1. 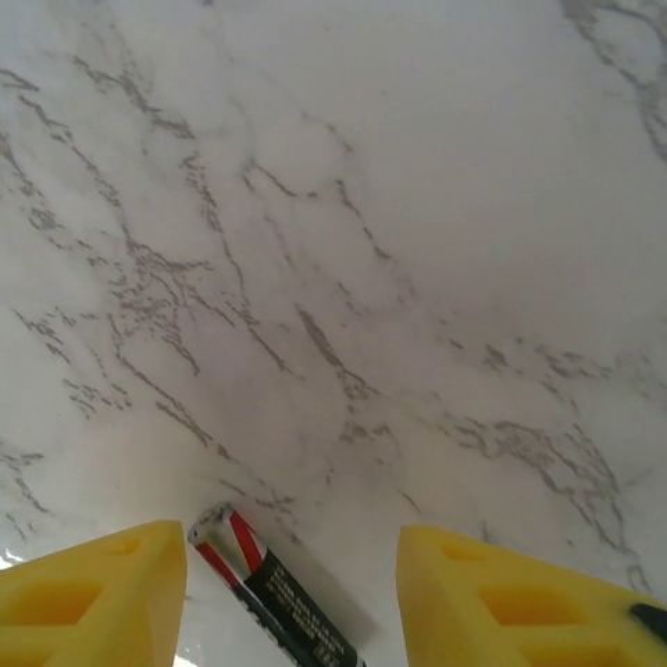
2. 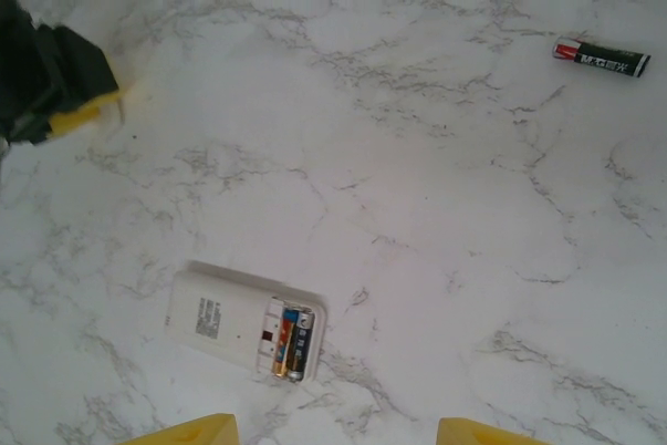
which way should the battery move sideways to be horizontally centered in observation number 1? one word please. right
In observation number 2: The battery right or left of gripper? right
